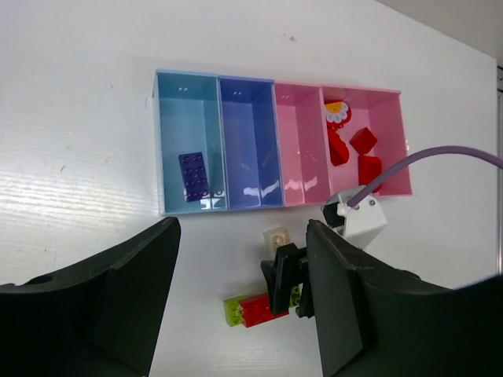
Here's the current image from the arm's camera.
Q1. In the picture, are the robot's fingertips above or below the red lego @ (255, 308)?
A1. above

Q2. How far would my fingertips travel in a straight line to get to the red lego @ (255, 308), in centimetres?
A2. 28.5 centimetres

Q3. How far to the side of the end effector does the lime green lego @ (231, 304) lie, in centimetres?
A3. left: 2.1 centimetres

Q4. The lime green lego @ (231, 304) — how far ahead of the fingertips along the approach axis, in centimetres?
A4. 6.2 centimetres

